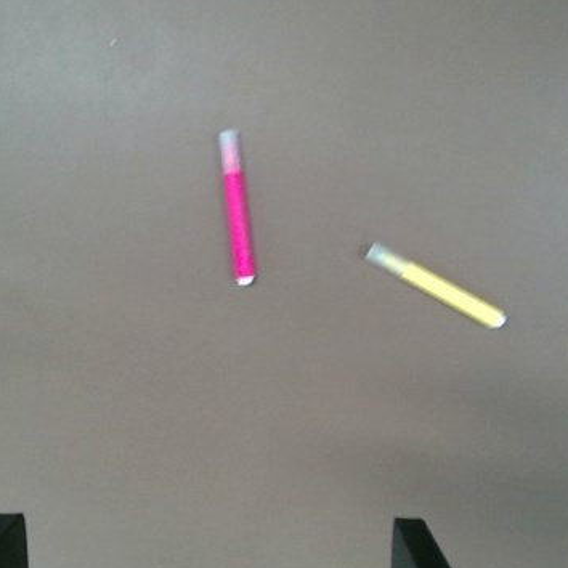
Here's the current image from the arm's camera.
With col = 1 - int(2 * x / width), which index would the yellow pen at <437, 286> get, column 1 or column 0?
column 0
Tallying items from right to left across the image, does the yellow pen at <437, 286> get tallied before the magenta pen at <239, 207>?
yes
